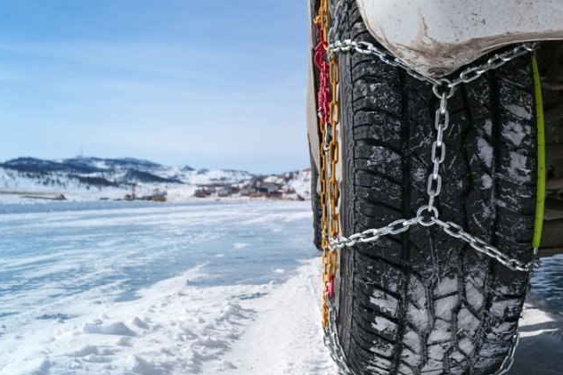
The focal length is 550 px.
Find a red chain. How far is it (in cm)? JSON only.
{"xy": [322, 77], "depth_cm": 91.8}
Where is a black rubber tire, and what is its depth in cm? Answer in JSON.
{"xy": [420, 266], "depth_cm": 71.3}
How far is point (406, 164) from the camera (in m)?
0.70
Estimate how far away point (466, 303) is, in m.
0.72
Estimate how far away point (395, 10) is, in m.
0.60
